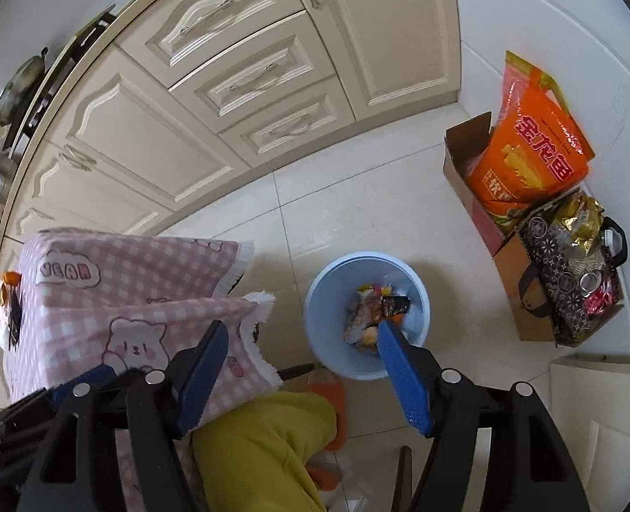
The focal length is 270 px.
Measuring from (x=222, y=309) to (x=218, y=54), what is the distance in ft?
1.958

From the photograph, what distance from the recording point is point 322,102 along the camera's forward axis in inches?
28.59

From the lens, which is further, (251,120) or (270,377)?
(251,120)

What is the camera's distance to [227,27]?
1.411ft

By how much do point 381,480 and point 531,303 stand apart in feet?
2.106

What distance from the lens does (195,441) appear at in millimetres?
279

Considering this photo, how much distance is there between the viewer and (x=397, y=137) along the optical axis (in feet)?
2.807

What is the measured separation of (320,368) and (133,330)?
616 mm

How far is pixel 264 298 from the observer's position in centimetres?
35.0

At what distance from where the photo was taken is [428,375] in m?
0.078

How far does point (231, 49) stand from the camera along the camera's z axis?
1.602ft

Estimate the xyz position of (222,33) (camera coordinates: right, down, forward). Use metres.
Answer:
(-0.206, -0.511, 0.442)

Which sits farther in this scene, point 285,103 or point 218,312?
point 285,103

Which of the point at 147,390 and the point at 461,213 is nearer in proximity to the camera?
the point at 147,390

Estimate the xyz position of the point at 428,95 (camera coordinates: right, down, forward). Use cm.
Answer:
(39.3, -54.0, 75.2)

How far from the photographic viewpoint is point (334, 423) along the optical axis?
0.552 m

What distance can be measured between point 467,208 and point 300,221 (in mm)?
532
